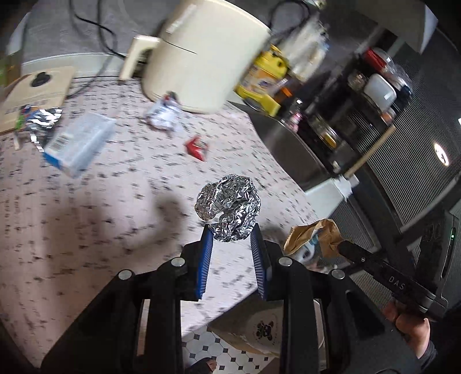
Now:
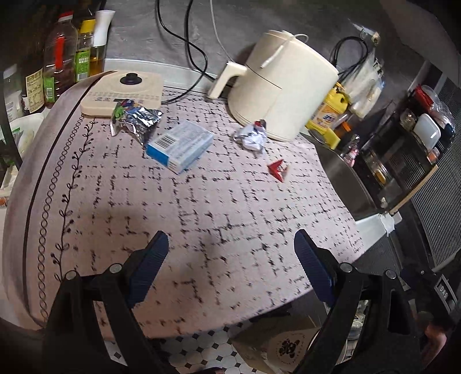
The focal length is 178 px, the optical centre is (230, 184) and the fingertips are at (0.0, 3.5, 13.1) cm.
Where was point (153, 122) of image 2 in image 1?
[52, 122]
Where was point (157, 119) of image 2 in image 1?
[55, 118]
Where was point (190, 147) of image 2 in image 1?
[84, 142]
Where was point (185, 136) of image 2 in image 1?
[81, 130]
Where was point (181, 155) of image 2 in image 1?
[73, 155]
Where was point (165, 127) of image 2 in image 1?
[67, 125]
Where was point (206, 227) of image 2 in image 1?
[107, 238]
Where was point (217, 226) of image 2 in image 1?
[119, 233]
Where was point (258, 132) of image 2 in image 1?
[169, 107]
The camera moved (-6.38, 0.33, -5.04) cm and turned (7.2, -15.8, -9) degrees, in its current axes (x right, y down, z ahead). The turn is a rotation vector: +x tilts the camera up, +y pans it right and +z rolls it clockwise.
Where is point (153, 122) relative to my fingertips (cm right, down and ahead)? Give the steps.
In image 1: (52, 122)
Lens distortion: too large to triangulate
Depth by eye: about 27.3 cm
Right of the camera: about -13.3 cm
Down from the camera: about -10.8 cm
Offset = (right, down, depth) - fingertips = (-13.3, -10.8, 27.3) - (0.0, 3.5, 13.1) = (-13.3, -14.3, 14.2) cm
Would closing now pinch that exact spot? no
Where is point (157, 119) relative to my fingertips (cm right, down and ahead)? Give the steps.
In image 1: (55, 118)
Lens distortion: too large to triangulate
Depth by eye: about 27.8 cm
Right of the camera: about -12.7 cm
Down from the camera: about -11.4 cm
Offset = (right, down, depth) - fingertips = (-12.7, -11.4, 27.8) - (0.0, 3.5, 13.1) = (-12.7, -14.9, 14.7) cm
Would closing now pinch that exact spot? no
